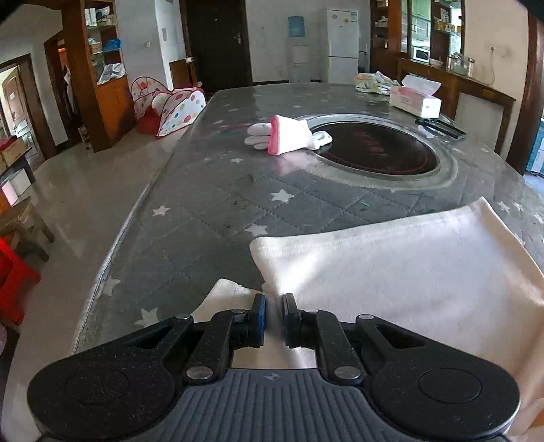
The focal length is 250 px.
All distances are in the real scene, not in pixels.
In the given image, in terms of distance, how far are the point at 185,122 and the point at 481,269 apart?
2.872 meters

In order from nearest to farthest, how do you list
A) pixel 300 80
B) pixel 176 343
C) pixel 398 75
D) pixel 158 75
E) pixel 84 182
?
1. pixel 176 343
2. pixel 398 75
3. pixel 84 182
4. pixel 158 75
5. pixel 300 80

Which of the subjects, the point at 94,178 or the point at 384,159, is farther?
the point at 94,178

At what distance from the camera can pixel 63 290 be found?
3.336 ft

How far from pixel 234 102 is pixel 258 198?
1.613 ft

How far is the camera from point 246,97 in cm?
66.0

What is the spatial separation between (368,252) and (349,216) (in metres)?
0.063

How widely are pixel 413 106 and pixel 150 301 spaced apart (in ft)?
2.192

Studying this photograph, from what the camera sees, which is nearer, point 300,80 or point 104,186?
point 104,186

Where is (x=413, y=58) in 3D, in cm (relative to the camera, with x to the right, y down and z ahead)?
(209.2, -271.1, 262.9)

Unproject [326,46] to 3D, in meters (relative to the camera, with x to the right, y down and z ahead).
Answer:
(0.784, -2.899, 2.937)

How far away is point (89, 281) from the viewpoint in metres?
1.066

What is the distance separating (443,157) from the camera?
0.346 metres

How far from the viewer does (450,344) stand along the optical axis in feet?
0.444

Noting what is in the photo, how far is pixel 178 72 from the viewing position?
9.509 ft

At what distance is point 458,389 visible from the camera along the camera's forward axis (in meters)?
0.044

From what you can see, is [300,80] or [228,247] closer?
[228,247]

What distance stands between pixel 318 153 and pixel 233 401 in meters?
0.352

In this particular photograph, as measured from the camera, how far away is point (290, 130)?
1.096 feet

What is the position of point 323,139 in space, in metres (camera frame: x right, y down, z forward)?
(0.079, -0.159, 0.376)

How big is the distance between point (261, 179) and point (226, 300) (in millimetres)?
181

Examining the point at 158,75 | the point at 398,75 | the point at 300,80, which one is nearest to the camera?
the point at 398,75

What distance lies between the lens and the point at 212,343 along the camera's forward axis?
74 mm
